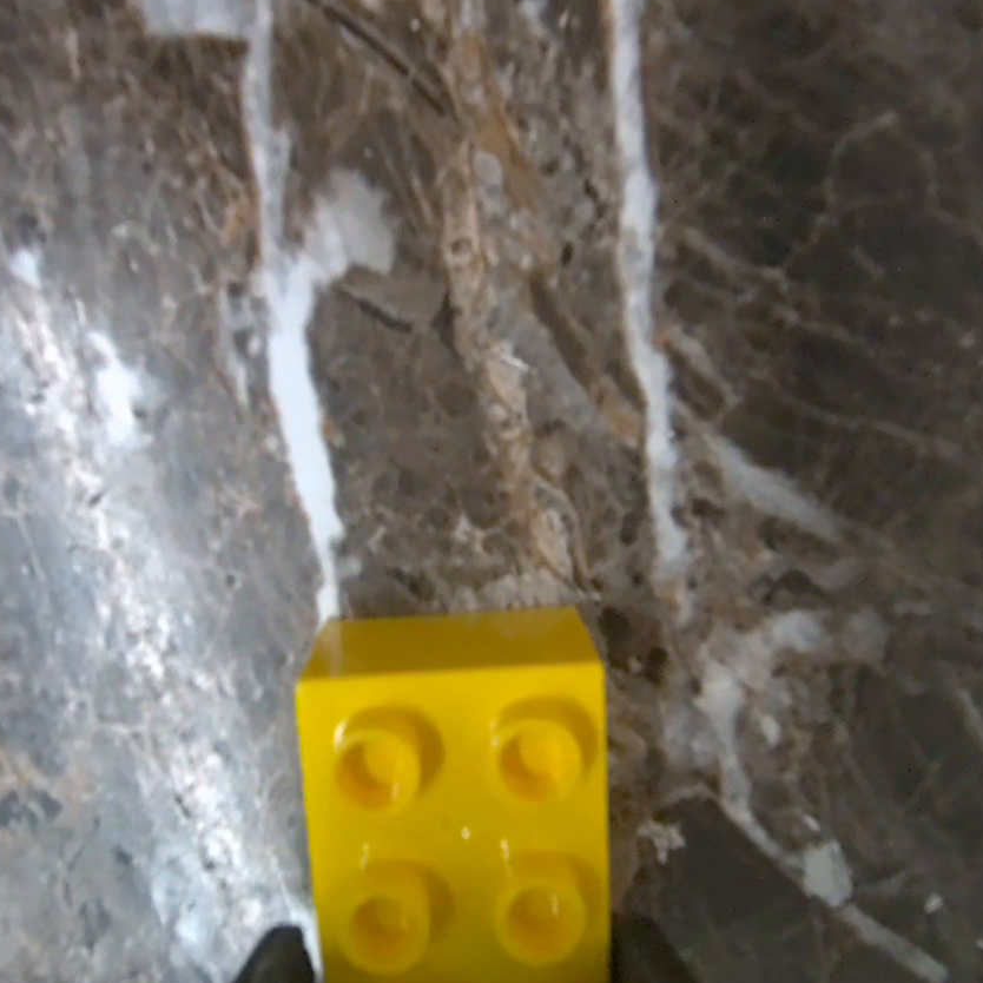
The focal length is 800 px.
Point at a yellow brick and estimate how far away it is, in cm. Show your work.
Position in the image: (450, 712)
Edge pixels: (312, 865), (608, 855)
Size in pixels = √((608 − 312)² + (865 − 855)²) = 296 px
Physical size ≈ 3.1 cm
Depth = focal length × physical size / size in pixels = 800 × 3.1 / 296 = 8.4 cm
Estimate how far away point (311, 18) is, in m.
0.087
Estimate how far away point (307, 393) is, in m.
0.094
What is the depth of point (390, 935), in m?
0.085
